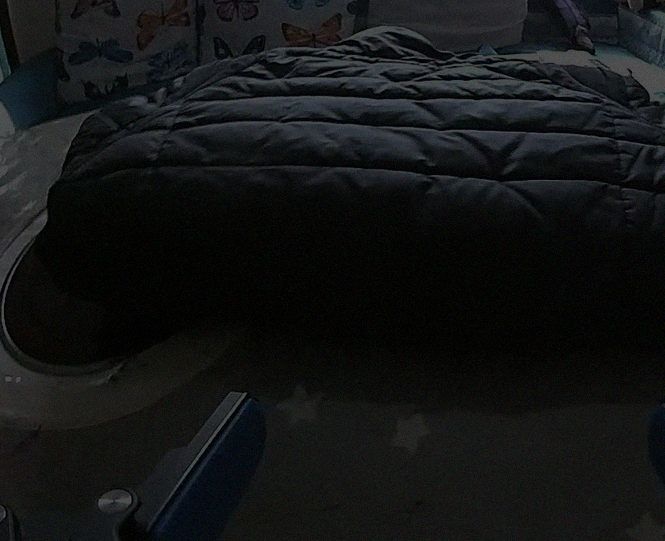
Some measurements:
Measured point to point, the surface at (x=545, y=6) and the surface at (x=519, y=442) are 173 cm apart.
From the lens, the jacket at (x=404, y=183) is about 22 cm away.
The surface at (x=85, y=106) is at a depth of 139 cm.
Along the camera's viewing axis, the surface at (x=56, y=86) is 139 cm out.
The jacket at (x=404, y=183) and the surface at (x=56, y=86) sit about 162 cm from each other.
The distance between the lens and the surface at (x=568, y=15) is 138 cm.
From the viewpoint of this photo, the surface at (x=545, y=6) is 146 cm away.
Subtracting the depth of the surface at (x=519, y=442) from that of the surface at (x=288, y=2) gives 116 cm.
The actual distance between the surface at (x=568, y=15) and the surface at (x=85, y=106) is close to 161 cm.
